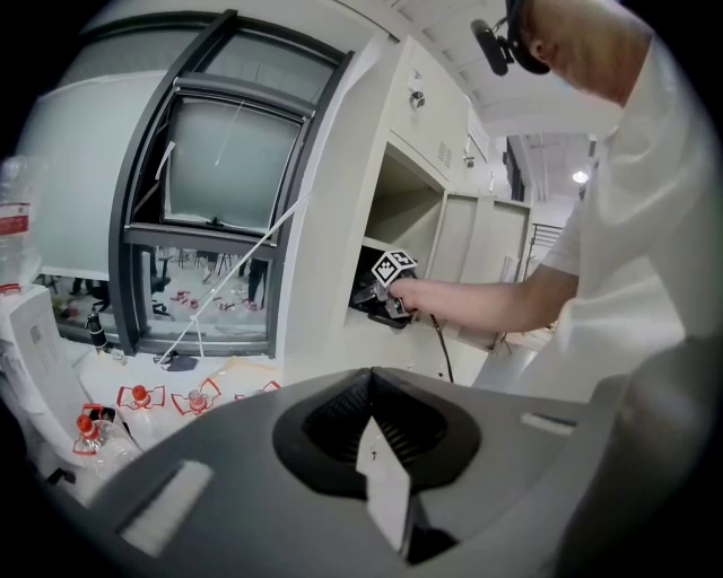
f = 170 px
Query: distance camera the locker near 397,203
1) 1.326 m
2) 0.627 m
3) 0.297 m
Result: 2) 0.627 m
Query: Which is farther out, pixel 275,325 or pixel 491,259?
1) pixel 491,259
2) pixel 275,325
Result: 2) pixel 275,325
Query: Find the distance between pixel 475,339 and the camera.
1) 0.100 m
2) 0.259 m
3) 0.161 m
4) 0.417 m
Result: 4) 0.417 m
Query: What's the depth of pixel 496,303 in this frame?
1) 0.173 m
2) 0.285 m
Result: 2) 0.285 m
Query: How far is pixel 221,273 from me, looking through this camera?
1) 0.328 m
2) 0.536 m
3) 0.874 m
Result: 3) 0.874 m
Query: Taking depth into account, what's the distance between pixel 355,248 and the locker near 397,203?
1) 0.422 m
2) 0.214 m
3) 0.834 m
Result: 1) 0.422 m
Query: Work out how far pixel 384,152 is from the camera's viewpoint.
1) 0.623 m
2) 0.331 m
3) 0.176 m
Result: 2) 0.331 m
